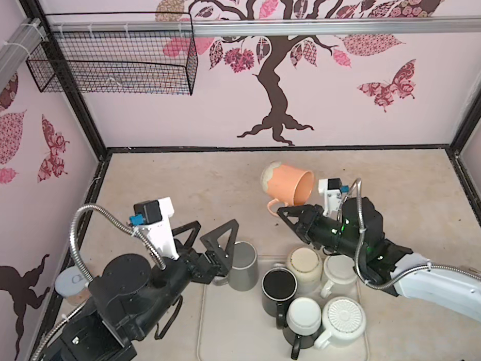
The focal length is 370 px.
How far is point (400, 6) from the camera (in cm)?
93.5
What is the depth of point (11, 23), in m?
0.86
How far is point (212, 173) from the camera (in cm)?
117.2
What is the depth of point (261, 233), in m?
1.03
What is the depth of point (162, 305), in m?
0.51
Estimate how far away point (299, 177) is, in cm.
78.6
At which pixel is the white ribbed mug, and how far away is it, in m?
(344, 317), 0.798 m
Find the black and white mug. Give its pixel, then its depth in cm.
(304, 317), 78.7 cm
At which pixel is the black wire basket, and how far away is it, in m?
(101, 55), 0.974 m
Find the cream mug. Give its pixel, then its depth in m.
(306, 262), 0.875 m
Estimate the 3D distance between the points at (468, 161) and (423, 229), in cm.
37.2
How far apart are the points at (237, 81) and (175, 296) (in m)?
0.73
